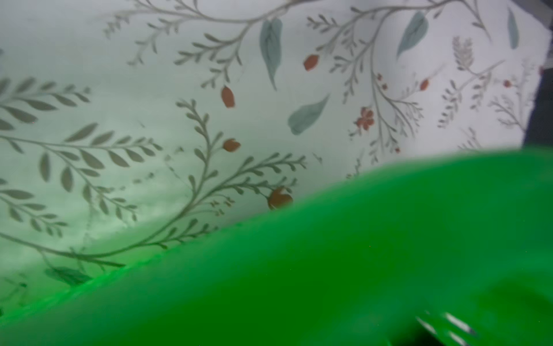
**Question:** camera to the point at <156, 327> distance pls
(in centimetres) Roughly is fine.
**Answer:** Roughly 8 cm.

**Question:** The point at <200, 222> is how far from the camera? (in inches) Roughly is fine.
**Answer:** Roughly 4 in.

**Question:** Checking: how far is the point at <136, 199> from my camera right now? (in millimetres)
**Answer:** Roughly 97 mm.

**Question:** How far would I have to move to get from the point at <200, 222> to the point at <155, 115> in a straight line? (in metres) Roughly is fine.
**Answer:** Roughly 0.06 m.

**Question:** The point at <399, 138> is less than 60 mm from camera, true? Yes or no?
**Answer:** No.

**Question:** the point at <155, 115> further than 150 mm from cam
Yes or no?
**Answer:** No.

